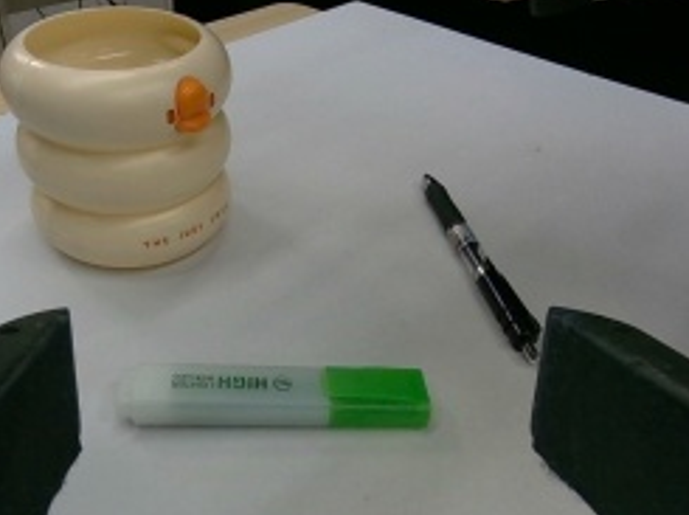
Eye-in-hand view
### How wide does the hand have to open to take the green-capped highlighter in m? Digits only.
0.023

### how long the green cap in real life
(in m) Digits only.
0.040

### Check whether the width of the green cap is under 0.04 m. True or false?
True.

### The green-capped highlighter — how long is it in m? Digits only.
0.120

